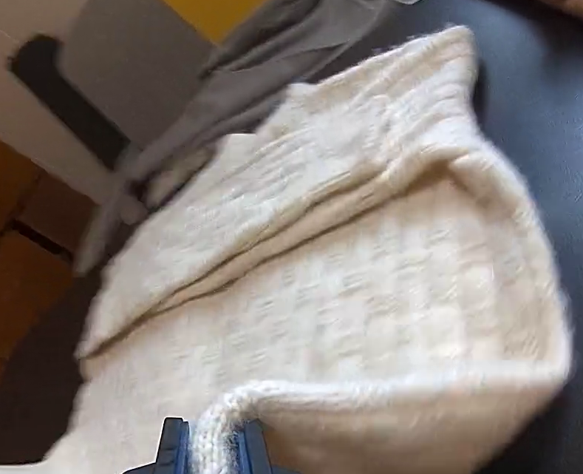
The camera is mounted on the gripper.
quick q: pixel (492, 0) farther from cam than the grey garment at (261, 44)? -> No.
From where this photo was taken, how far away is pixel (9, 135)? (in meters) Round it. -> Roughly 1.43 m.
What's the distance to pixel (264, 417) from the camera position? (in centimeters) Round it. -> Roughly 12 cm.
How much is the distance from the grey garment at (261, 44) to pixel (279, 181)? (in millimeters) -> Roughly 656 mm.
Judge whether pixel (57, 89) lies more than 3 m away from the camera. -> No.
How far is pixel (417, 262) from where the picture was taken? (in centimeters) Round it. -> Roughly 20 cm.
